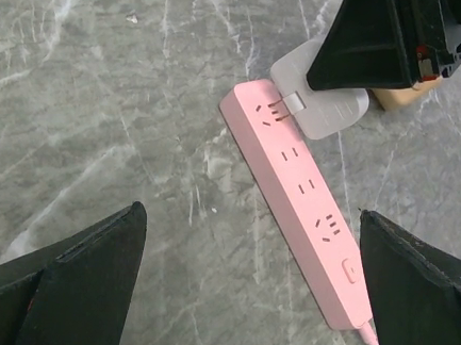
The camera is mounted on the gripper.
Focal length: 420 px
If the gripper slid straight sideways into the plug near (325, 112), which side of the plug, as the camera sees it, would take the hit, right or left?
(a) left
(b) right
a

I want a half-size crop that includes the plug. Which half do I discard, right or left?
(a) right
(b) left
b

